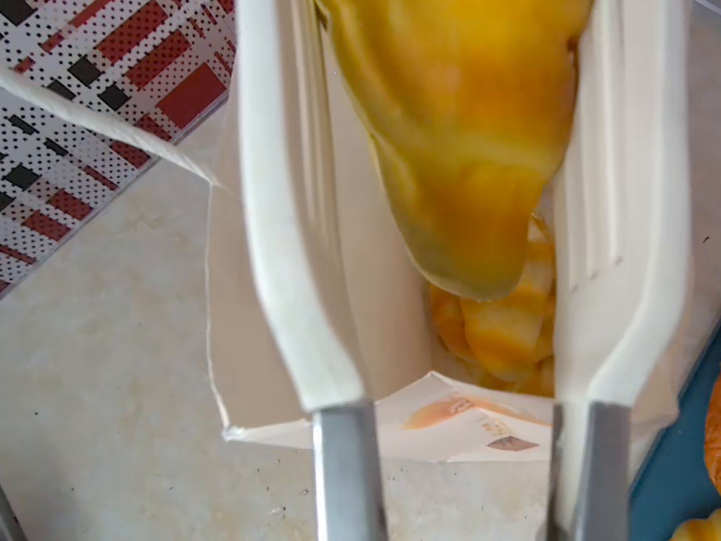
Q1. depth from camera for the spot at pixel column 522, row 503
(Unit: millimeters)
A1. 330 millimeters.

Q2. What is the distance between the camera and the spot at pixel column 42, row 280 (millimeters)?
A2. Around 547 millimeters.

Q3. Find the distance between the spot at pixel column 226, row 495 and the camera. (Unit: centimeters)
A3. I'd say 41.0 centimeters.

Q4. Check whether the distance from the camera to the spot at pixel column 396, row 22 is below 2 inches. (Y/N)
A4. N

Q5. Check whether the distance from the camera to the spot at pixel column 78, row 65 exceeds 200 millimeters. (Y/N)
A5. Y

